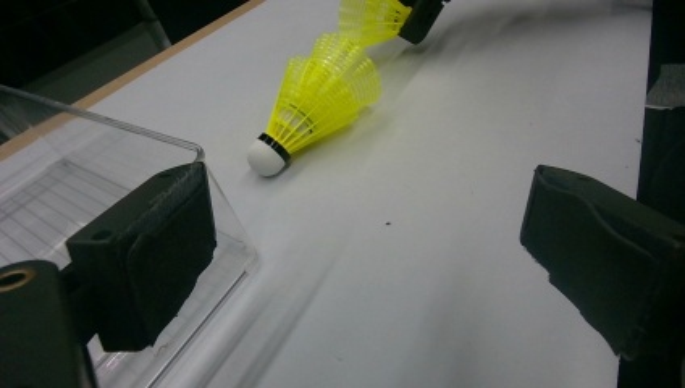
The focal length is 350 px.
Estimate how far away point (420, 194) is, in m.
0.215
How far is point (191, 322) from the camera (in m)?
0.178
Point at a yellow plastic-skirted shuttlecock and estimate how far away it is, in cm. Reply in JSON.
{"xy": [372, 20], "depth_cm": 30.2}
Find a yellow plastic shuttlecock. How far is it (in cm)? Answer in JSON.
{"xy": [331, 81], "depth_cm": 24.6}
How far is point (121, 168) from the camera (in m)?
0.235
